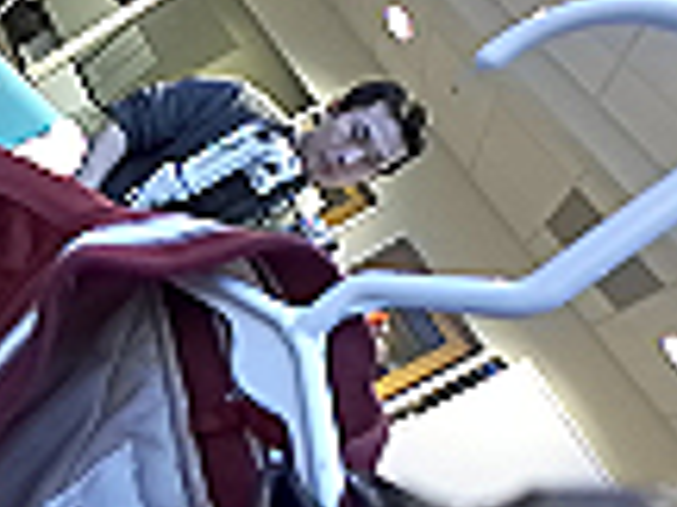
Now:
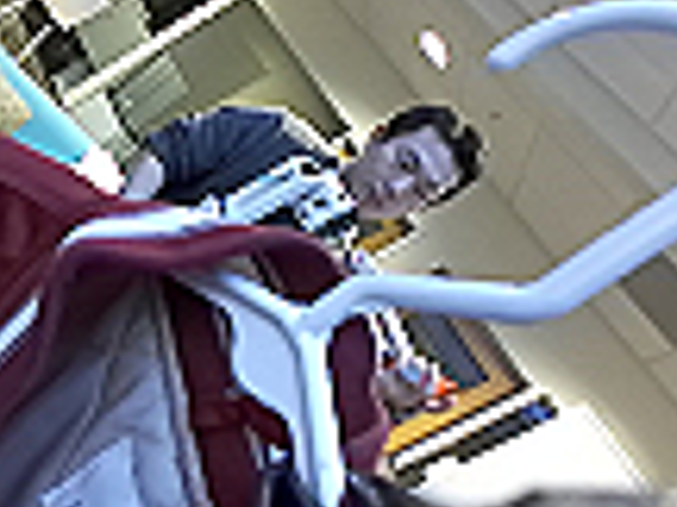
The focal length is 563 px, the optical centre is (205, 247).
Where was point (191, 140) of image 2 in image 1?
[153, 109]
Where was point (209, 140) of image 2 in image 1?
[171, 109]
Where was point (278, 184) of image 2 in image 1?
[230, 150]
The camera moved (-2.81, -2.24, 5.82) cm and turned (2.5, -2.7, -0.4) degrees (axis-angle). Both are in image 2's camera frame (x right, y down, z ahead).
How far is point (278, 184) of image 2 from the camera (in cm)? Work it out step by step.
Same point in image 1: (230, 150)
Lens distortion: small
With the camera's turn undone = (230, 150) rotated by (-2.5, 2.7, 0.4) degrees = (257, 175)
Disparity in x = 257 − 278 = -21 px
Pixels from centre = 257 − 205 = 52 px
Depth = (focal length × move right − pixels from centre × move ahead) ÷ disparity = (563 × (-2.81) − 52 × 5.82) ÷ (-21) = (-1582.03 − 302.64) ÷ (-21) = -1884.67 ÷ (-21) = 89.7 cm
